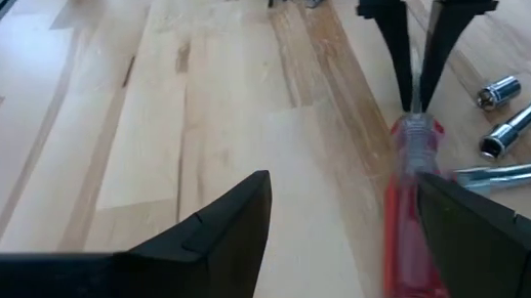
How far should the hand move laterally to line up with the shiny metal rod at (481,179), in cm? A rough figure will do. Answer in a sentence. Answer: To be in line with the shiny metal rod at (481,179), the fingertips should slide 8 centimetres to the right.
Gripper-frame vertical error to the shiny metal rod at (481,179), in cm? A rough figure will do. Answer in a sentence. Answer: In the gripper frame, the vertical correction needed to align with the shiny metal rod at (481,179) is 4 centimetres down.
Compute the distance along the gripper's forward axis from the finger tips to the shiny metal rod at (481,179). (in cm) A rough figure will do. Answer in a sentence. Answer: Measured along the approach axis, the fingertips are short of the shiny metal rod at (481,179) by 7 centimetres.
